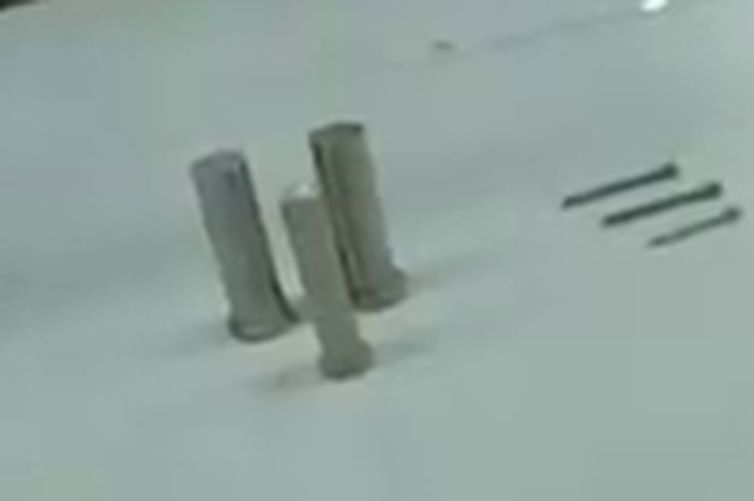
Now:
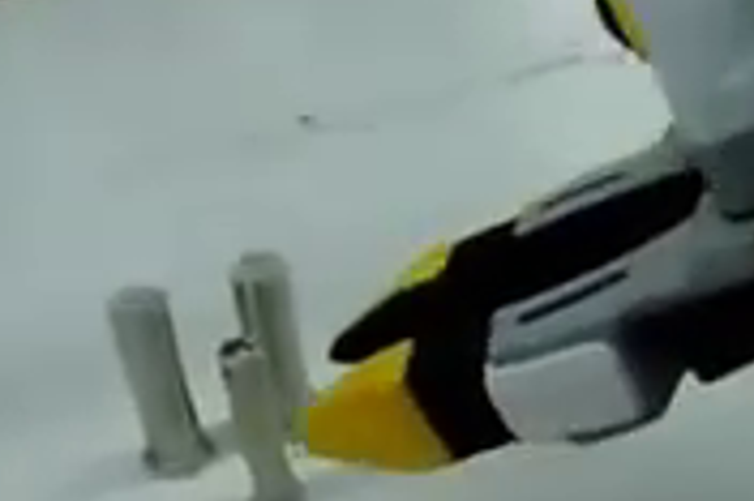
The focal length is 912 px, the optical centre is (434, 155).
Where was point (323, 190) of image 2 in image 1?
[451, 104]
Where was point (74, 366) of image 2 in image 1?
[180, 253]
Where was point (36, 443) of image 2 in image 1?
[137, 314]
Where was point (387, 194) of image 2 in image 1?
[512, 107]
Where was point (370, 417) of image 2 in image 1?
moved
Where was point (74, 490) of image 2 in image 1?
[165, 351]
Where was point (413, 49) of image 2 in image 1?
out of view
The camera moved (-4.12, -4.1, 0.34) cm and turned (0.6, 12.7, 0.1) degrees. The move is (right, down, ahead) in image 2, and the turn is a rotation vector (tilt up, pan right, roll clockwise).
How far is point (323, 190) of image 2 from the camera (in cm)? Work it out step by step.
In image 1: (451, 104)
Lens distortion: small
With the camera's turn undone = (451, 104) rotated by (-0.6, -12.7, -0.1) degrees = (246, 113)
Shift in x = 246 − 323 = -77 px
Pixels from centre = 246 − 434 = -188 px
Depth = (focal length × move right − pixels from centre × move ahead) / shift = (912 × (-4.12) − (-188) × 0.34) / (-77) = (-3757.44 − (-63.92)) / (-77) = -3693.52 / (-77) = 48.0 cm
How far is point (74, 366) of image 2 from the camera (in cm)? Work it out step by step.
In image 1: (180, 253)
Lens distortion: too large to triangulate
Depth ≈ 34.9 cm
